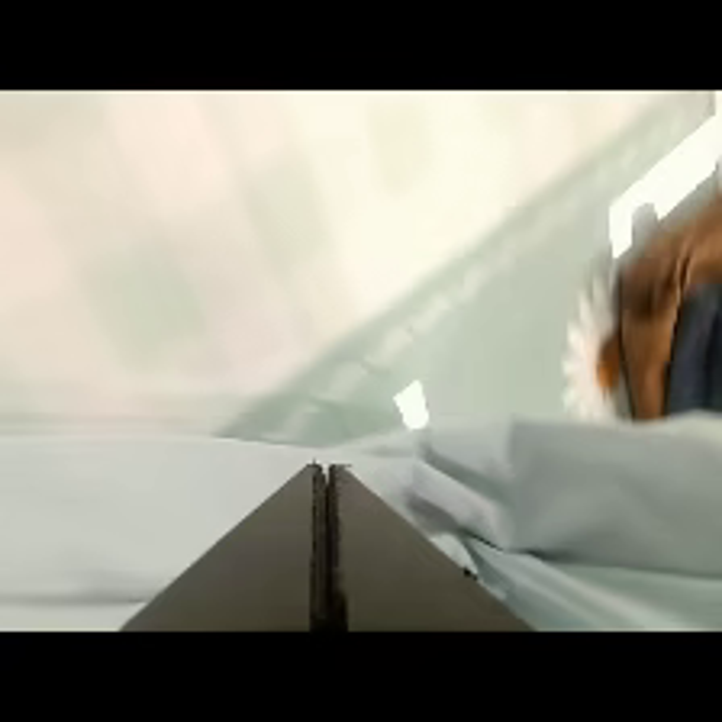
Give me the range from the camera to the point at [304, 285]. About 0.337 m.
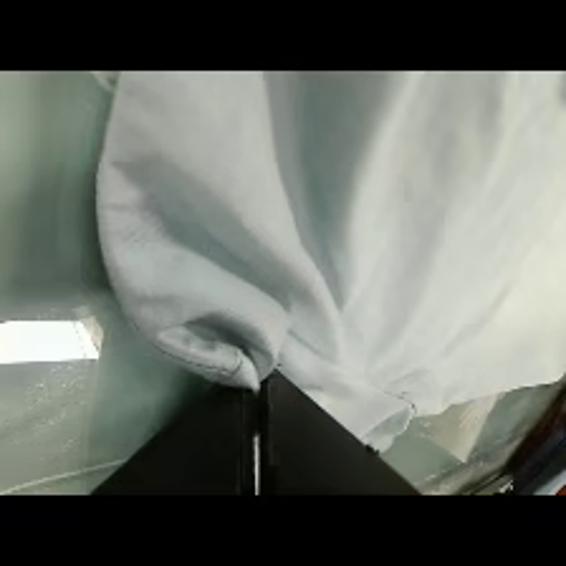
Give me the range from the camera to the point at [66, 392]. About 0.165 m.
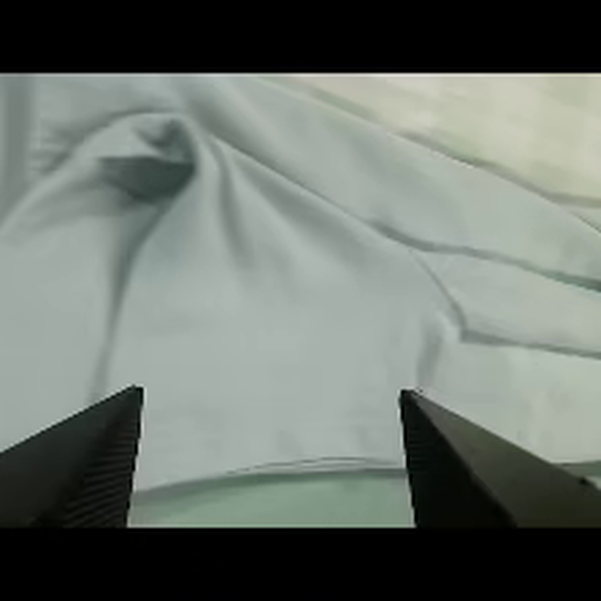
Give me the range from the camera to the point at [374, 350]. About 0.350 m.
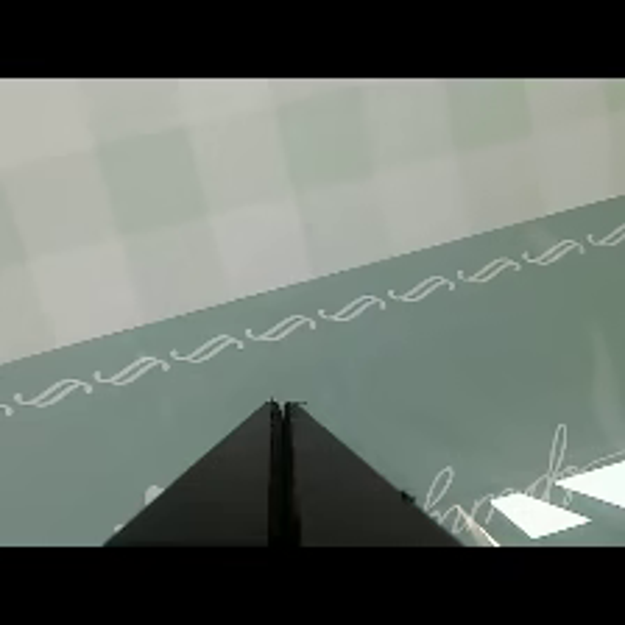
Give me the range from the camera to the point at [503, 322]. About 0.327 m.
